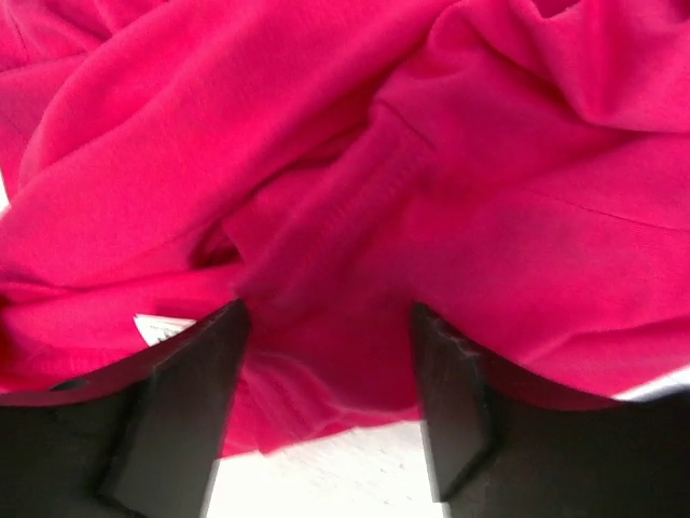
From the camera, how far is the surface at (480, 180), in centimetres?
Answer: Approximately 14.1 cm
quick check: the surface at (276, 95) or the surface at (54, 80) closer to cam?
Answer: The surface at (276, 95)
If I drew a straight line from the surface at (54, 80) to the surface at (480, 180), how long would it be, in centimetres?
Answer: Approximately 16.6 cm
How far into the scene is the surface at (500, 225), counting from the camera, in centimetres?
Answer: Approximately 14.0 cm
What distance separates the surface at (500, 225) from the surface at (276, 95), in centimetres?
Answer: Approximately 8.4 cm
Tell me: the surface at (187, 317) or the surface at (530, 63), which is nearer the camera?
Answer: The surface at (530, 63)
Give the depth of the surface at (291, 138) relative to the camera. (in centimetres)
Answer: Approximately 14.0 cm
